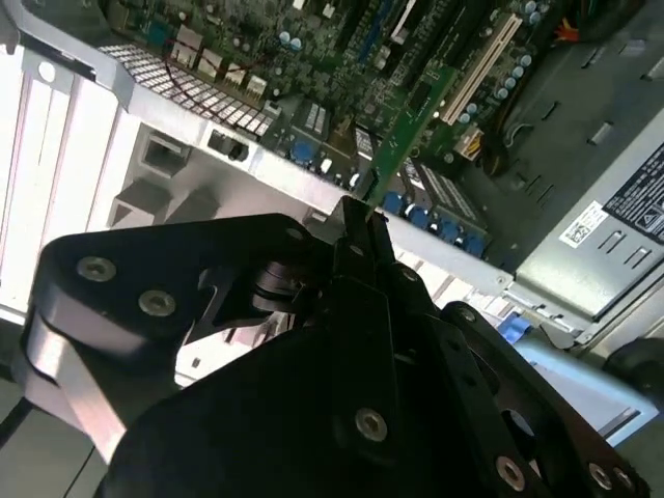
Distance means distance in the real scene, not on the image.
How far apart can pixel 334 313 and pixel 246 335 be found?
40.8 centimetres

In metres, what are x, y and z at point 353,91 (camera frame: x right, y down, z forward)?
(0.018, -0.125, 0.332)

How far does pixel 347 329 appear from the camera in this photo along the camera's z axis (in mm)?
84

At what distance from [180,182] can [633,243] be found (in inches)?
13.92

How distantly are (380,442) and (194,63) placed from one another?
0.996ft

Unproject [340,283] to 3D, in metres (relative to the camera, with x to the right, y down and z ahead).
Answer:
(0.002, 0.009, 0.098)

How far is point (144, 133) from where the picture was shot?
36.5 centimetres

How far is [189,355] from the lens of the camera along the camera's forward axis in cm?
50.5

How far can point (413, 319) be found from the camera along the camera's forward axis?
0.107m

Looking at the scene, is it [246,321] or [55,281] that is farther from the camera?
[246,321]

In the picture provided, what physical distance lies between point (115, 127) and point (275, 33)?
172mm

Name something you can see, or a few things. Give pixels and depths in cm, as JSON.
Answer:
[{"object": "ram", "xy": [407, 123], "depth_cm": 16.3}]

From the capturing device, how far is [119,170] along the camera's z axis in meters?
0.389

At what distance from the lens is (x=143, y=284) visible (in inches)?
3.01

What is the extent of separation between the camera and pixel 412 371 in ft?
0.308

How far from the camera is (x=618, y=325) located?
0.462 meters

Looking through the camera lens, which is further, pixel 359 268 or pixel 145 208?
pixel 145 208

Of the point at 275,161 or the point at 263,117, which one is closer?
the point at 275,161
